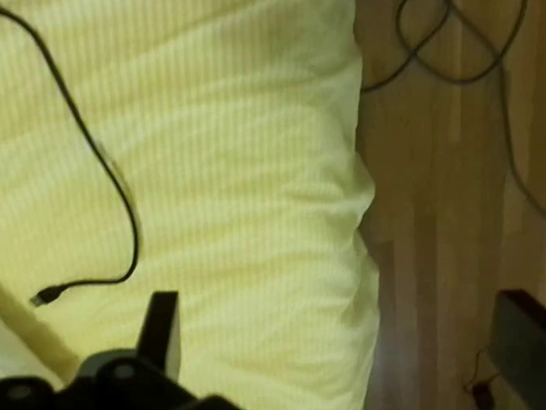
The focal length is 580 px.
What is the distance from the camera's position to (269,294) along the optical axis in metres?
0.592

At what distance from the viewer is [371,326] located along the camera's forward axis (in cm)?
71.9

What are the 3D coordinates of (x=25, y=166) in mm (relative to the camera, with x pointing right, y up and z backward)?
(-221, 34, -509)

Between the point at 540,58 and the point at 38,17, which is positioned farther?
the point at 540,58

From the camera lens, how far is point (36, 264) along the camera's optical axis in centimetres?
55.5

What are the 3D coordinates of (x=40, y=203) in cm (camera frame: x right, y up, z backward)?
(-21.5, 0.2, -52.6)

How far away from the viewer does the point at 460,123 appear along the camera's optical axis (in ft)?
4.545

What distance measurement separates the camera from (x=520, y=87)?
1.366 meters

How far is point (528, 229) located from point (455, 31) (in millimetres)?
556

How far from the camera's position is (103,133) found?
1.643ft

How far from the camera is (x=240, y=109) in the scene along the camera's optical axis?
51.1 cm

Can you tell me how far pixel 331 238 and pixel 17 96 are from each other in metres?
0.323

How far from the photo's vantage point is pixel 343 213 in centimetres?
61.2

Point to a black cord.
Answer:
(60, 83)

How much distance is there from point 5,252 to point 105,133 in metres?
0.163

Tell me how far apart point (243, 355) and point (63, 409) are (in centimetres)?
53.5

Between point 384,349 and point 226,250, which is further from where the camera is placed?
point 384,349

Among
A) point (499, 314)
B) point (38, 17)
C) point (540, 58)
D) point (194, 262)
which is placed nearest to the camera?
point (499, 314)
